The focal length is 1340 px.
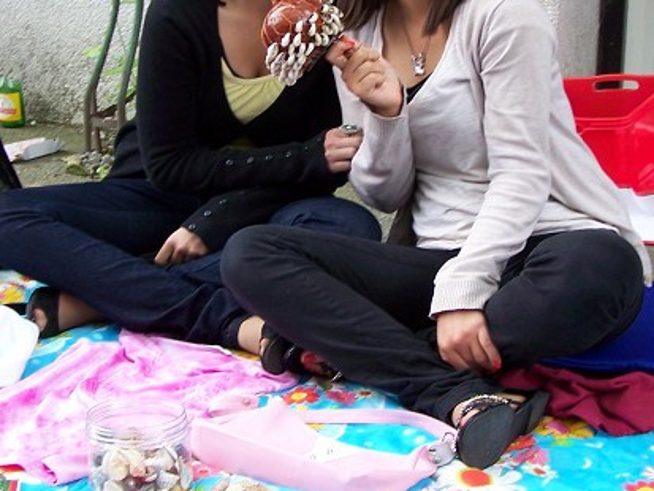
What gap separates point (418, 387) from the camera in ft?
9.19

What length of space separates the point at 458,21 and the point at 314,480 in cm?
104

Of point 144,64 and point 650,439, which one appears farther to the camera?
point 144,64

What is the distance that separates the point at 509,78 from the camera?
2798 millimetres

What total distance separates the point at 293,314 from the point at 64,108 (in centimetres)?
337

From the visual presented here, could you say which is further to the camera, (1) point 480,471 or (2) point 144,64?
(2) point 144,64

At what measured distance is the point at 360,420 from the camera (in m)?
2.79

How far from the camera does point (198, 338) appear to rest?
3.29 meters

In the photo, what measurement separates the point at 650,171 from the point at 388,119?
1.48 metres

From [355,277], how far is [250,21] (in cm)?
80

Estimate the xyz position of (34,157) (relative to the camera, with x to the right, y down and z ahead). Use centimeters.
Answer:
(-117, -35, 538)

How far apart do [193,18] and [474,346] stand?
3.66 ft

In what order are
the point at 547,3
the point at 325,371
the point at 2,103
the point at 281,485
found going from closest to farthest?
the point at 281,485 → the point at 325,371 → the point at 547,3 → the point at 2,103

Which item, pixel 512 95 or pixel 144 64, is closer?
pixel 512 95

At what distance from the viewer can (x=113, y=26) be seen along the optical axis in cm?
511

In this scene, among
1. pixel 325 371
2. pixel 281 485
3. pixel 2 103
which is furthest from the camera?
pixel 2 103

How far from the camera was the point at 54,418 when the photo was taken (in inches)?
112

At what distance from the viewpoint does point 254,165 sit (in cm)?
336

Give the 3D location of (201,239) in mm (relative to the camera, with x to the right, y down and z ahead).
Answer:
(-316, -15, 3396)

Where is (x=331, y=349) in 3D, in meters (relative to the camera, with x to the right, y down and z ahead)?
(0.01, 0.22, 2.88)

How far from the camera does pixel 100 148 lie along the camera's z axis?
17.4 ft

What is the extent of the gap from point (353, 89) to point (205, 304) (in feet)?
2.42

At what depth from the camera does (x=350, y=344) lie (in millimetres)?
2859
